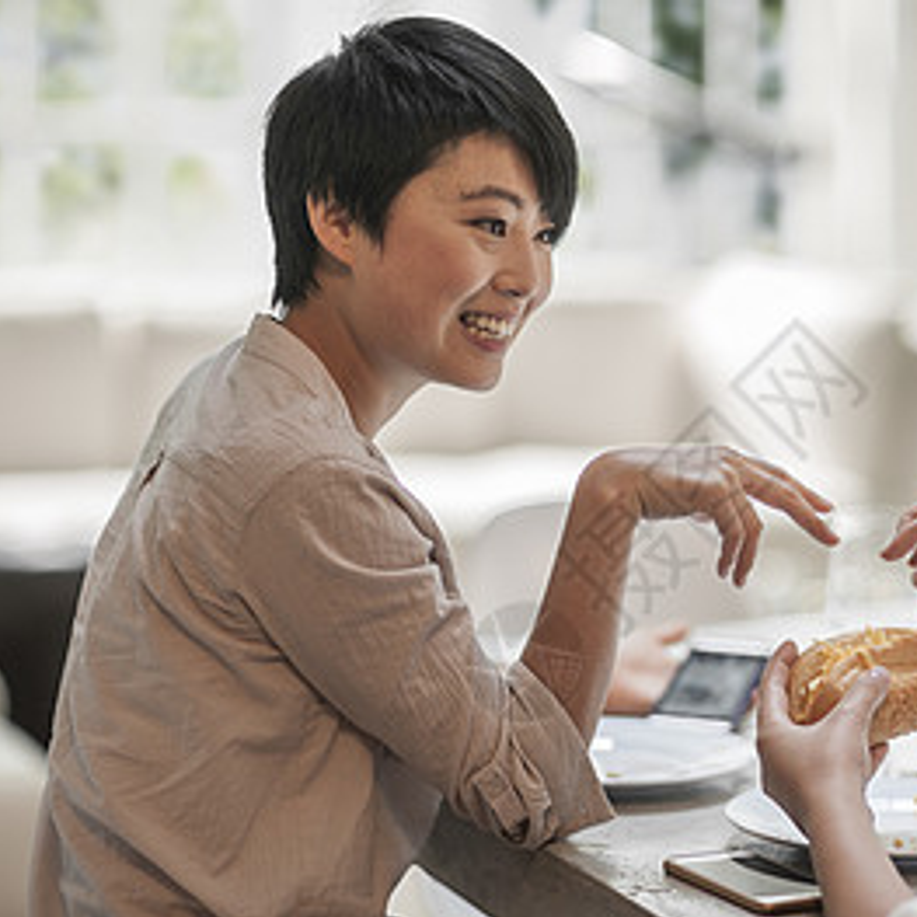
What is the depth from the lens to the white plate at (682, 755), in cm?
179.3
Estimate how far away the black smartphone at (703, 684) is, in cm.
195.8
